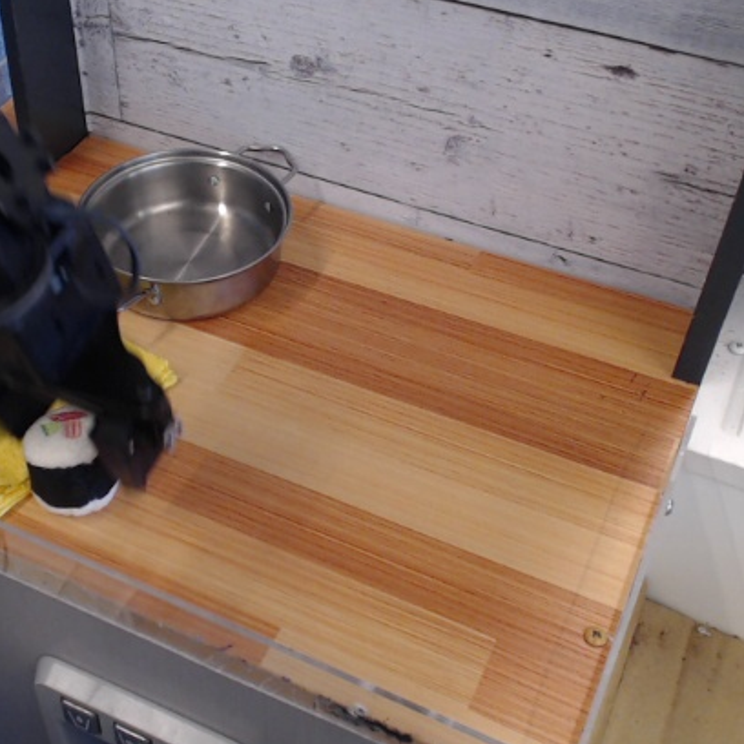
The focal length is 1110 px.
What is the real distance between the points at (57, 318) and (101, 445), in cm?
4.8
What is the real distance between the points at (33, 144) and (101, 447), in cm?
10.6
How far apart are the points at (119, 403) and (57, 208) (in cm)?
6.5
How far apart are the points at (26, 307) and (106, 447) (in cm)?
6.5
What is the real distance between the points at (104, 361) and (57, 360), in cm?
1.5
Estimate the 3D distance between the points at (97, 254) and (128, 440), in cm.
6.3
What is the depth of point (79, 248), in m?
0.353
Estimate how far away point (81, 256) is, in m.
0.356
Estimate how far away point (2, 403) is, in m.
0.416
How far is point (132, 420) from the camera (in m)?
0.369
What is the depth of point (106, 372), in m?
0.365
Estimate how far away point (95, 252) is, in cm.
36.2
